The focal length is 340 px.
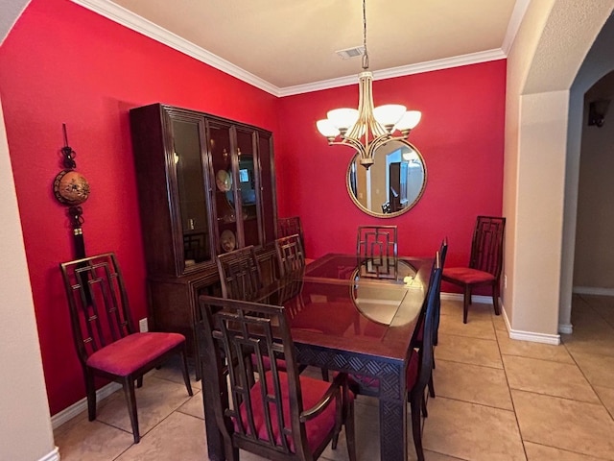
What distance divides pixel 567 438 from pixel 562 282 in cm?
158

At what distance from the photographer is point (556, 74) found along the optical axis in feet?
7.90

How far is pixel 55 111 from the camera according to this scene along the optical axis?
2.11 m

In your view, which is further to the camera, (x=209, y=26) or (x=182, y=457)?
(x=209, y=26)

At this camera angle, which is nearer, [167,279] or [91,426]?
[91,426]

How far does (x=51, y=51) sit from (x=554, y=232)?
3.76 metres

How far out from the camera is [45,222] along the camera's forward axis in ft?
6.76

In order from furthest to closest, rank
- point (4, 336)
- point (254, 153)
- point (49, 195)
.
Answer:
point (254, 153)
point (49, 195)
point (4, 336)

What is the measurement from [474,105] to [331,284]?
2.70 meters

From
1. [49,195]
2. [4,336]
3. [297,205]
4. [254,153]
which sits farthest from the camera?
[297,205]

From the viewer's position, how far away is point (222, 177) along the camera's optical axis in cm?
299

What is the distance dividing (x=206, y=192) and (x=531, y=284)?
2.78 meters

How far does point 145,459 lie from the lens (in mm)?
1822

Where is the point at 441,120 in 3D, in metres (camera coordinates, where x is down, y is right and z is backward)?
(-1.21, 1.49, -3.81)

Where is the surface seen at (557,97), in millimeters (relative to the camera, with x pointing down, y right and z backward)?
(-1011, 1908, -2623)

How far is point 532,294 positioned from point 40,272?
3.57 meters

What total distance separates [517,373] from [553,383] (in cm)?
21

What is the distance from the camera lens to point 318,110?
436 cm

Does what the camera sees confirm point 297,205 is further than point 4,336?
Yes

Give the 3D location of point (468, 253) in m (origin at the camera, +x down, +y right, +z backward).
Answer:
(0.25, 1.82, -3.89)

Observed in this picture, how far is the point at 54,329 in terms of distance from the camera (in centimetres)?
211

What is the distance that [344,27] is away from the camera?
9.14 ft

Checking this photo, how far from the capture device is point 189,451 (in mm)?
1868
